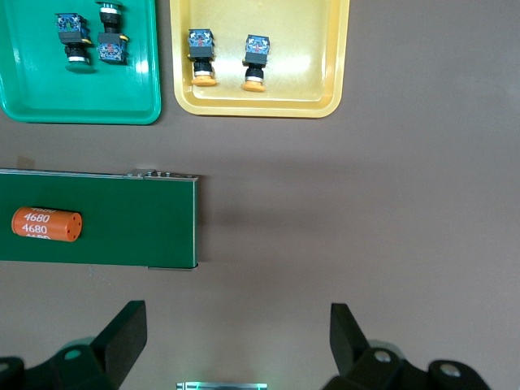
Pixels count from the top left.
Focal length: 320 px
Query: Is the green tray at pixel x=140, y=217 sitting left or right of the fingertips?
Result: Left
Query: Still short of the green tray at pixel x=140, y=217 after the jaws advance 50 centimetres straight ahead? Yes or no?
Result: No
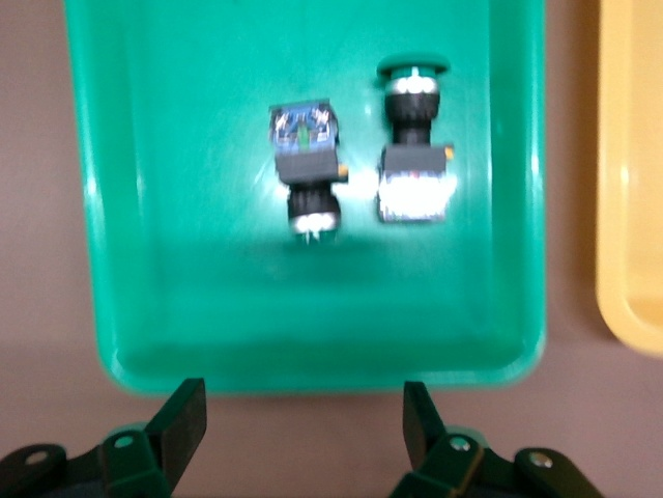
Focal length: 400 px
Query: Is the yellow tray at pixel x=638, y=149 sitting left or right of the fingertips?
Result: Right
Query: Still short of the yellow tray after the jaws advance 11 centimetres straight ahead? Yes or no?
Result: No
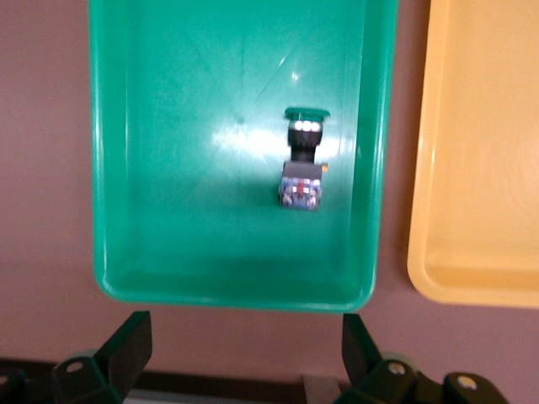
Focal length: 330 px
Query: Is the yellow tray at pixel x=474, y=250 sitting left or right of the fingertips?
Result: Right
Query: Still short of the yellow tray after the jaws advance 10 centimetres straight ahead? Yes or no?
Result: Yes
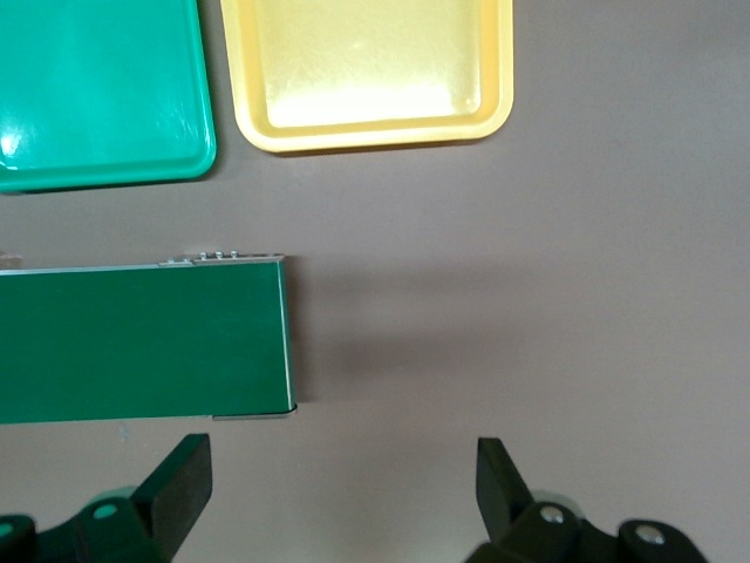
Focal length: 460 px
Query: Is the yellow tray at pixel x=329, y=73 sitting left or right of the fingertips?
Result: Left
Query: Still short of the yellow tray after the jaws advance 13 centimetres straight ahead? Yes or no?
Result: Yes
